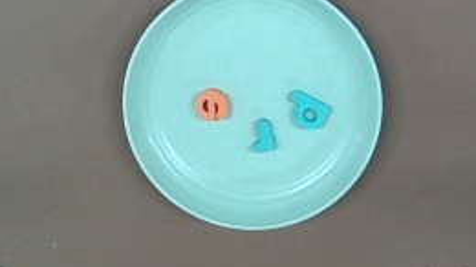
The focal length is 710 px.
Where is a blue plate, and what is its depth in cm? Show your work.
Position in the image: (253, 85)
Opposite edges: (123, 104), (381, 104)
Span in pixels = 381 − 123 = 258 px
Actual span ≈ 19.9 cm
Depth = focal length × actual span / span in pixels = 710 × 19.9 / 258 = 54.8 cm
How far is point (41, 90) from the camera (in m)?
0.572
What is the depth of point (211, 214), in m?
0.560
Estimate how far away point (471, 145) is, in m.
0.564
